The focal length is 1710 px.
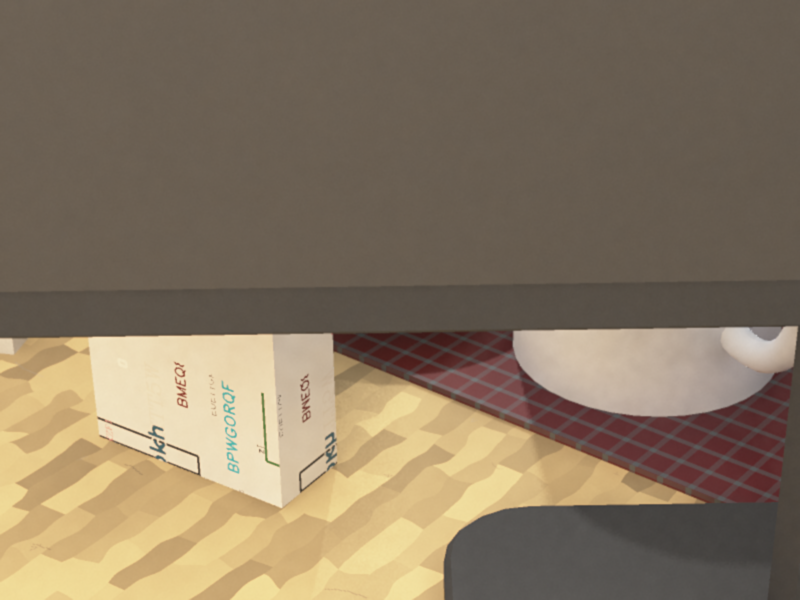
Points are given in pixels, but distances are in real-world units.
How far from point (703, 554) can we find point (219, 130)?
0.203 metres

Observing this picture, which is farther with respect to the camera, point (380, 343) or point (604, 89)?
point (380, 343)

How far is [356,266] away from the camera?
0.354 metres

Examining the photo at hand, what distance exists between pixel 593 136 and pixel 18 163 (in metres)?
0.115

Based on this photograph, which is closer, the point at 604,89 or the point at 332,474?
the point at 604,89

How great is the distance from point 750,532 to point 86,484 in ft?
0.648

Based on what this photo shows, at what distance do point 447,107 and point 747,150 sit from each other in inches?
2.40

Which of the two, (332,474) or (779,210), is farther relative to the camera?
(332,474)

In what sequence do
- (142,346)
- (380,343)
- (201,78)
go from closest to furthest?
(201,78) → (142,346) → (380,343)

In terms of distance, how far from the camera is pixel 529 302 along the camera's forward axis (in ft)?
1.179

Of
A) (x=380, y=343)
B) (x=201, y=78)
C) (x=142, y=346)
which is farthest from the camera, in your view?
(x=380, y=343)

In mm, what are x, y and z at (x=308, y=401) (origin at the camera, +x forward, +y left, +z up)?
(503, 27, -30)

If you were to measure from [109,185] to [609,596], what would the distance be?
187 mm

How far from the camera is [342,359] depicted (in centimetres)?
58.4

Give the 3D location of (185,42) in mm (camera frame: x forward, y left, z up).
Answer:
(331, 41, 50)

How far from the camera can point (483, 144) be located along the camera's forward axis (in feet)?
1.121

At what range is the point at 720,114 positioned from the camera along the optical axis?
339 mm

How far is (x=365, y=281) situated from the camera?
1.168 ft

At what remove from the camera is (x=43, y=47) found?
33.1 cm

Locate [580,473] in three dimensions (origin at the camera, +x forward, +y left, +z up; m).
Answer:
(0.521, -0.055, -0.053)

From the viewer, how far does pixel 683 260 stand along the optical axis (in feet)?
1.162

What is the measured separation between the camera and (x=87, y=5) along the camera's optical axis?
1.074 feet

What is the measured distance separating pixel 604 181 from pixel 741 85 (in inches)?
1.30
